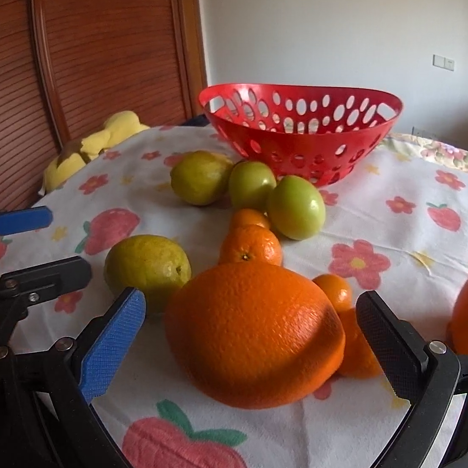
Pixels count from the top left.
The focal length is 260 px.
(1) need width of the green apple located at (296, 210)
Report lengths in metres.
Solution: The green apple located at (296, 210): about 0.052 metres.
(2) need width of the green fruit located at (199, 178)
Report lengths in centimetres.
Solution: 6.1 centimetres, roughly.
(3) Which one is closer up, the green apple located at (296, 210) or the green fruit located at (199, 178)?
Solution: Pretty sure it's the green apple.
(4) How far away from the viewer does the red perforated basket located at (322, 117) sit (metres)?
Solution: I'd say 0.379 metres.
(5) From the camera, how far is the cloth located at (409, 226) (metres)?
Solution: It's roughly 0.237 metres from the lens.
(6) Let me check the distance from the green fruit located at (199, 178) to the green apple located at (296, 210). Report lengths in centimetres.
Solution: I'd say 10.1 centimetres.
